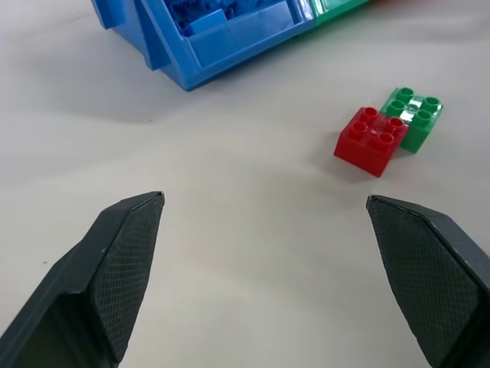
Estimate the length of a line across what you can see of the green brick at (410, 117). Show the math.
True size: about 3.2 cm
Edges: (385, 103), (431, 129)
Size in pixels = sqrt((431 - 385)^2 + (129 - 103)^2) = 53 px
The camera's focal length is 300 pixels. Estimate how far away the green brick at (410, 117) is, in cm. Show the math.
Distance from the camera = focal length * true size / size in pixels = 300 * 3.2 / 53 = 18.1 cm
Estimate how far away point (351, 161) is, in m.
0.189
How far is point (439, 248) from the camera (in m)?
0.067
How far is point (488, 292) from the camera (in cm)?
5.6
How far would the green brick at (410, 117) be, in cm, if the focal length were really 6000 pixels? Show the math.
Distance from the camera = focal length * true size / size in pixels = 6000 * 3.2 / 53 = 362.3 cm
